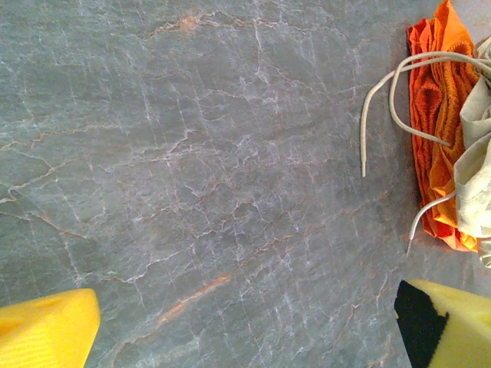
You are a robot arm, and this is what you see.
**Would the gripper have to move left or right to meet the loose drawstring located at x=365, y=112?
A) right B) left**
A

**Compute the distance between the fingertips and the orange shorts located at x=437, y=115.
A) 226 mm B) 412 mm**
B

**Along the line the hand is pointing, how far ahead of the fingertips does the loose drawstring located at x=365, y=112 lie?
A) 262 mm B) 166 mm C) 413 mm D) 106 mm**
A

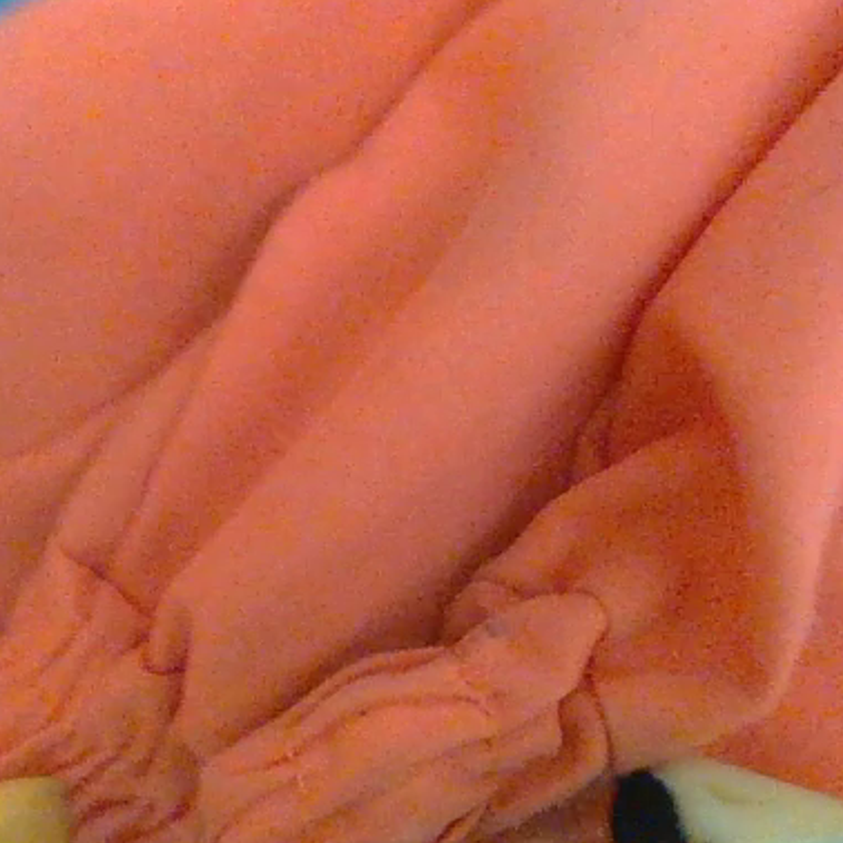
**Compute the distance between the fingertips and the gathered waistband located at x=360, y=752.**
8 mm

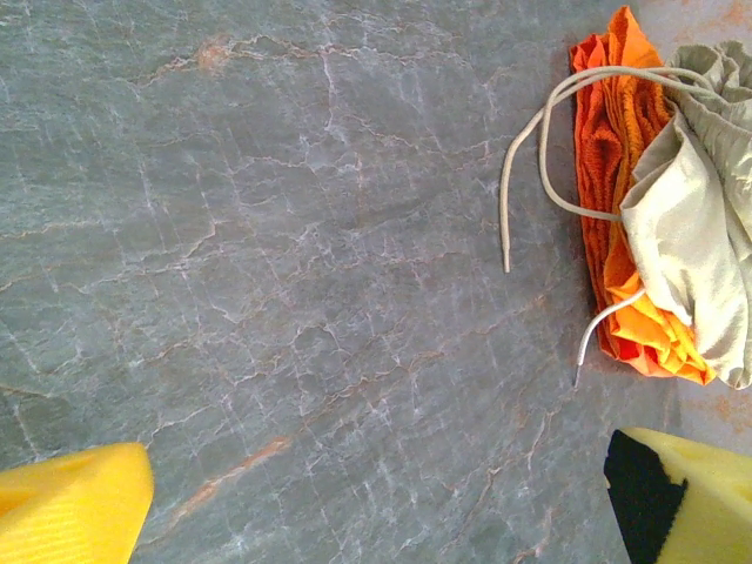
**Compute the distance between the fingertips and the cream-beige shorts located at x=693, y=248.
A) 235 mm B) 342 mm**
B

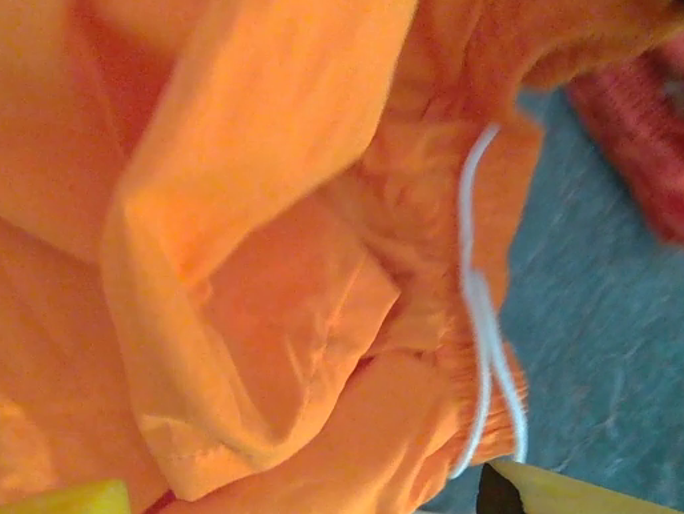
**Compute the distance between the fingertips and the drawstring located at x=482, y=322.
A) 272 mm B) 148 mm**
B

